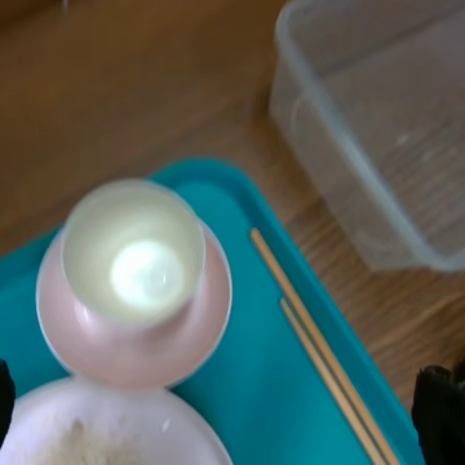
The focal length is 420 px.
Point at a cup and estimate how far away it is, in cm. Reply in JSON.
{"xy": [132, 234], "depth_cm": 23.0}
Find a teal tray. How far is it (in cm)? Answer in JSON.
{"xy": [258, 393], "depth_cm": 29.4}
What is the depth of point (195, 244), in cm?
22.6
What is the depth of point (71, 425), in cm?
27.6
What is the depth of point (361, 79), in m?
0.351
